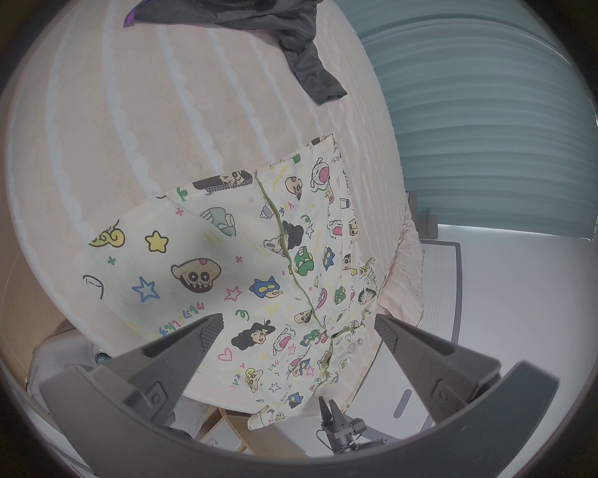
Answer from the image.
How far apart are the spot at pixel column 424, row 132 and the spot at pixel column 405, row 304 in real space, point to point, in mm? Around 1285 mm
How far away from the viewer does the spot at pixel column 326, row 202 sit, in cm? Around 30.9 cm
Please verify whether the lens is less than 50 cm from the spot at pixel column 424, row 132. Nope
